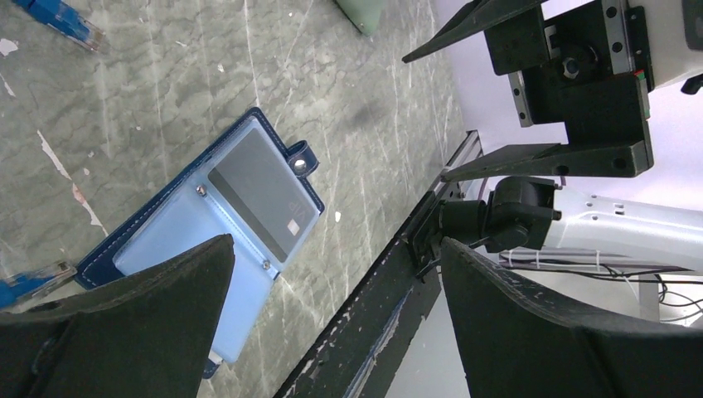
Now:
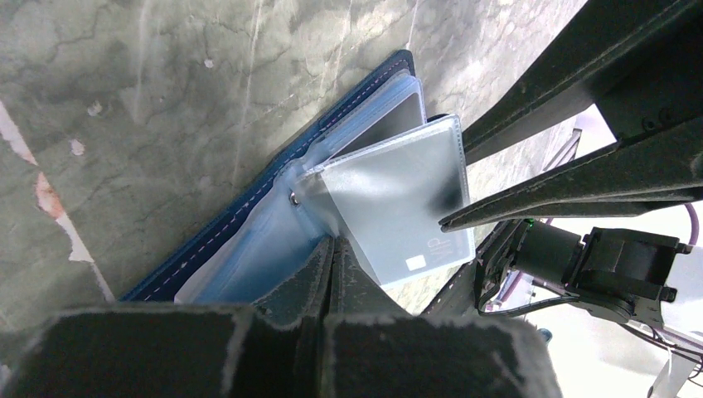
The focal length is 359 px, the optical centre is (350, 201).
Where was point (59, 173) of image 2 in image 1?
[80, 183]
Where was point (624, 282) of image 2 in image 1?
[511, 216]
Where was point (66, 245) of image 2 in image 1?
[88, 216]
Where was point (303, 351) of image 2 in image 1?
on the gripper
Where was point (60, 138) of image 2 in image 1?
[79, 168]
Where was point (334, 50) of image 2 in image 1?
[207, 111]
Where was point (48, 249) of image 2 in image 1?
[81, 218]
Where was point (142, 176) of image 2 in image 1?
[117, 182]
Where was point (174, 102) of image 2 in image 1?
[126, 147]
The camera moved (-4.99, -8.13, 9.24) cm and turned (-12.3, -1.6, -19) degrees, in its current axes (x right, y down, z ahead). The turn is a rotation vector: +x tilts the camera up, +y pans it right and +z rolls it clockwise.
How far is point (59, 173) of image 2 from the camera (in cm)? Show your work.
Same point in image 1: (80, 183)
Lens distortion: small
Without the rotation = (80, 183) rotated by (12.3, 1.6, 19) degrees = (113, 16)
Disparity in y = 16 - 173 = -157 px
Pixels from centre = 16 - 201 = -185 px
Depth = (focal length * move down - pixels from centre * move ahead) / disparity = (359 * (-8.13) - (-185) * 9.24) / (-157) = (-2918.67 - (-1709.4)) / (-157) = -1209.27 / (-157) = 7.7 cm
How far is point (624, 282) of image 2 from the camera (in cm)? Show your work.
Same point in image 1: (511, 216)
Lens distortion: small
Without the rotation = (511, 216) rotated by (12.3, 1.6, 19) degrees = (522, 194)
Disparity in x = 522 - 624 = -102 px
Pixels from centre = 522 - 350 = 172 px
Depth = (focal length * move right - pixels from centre * move ahead) / disparity = (359 * (-4.99) - 172 * 9.24) / (-102) = (-1791.41 - 1589.28) / (-102) = -3380.69 / (-102) = 33.1 cm
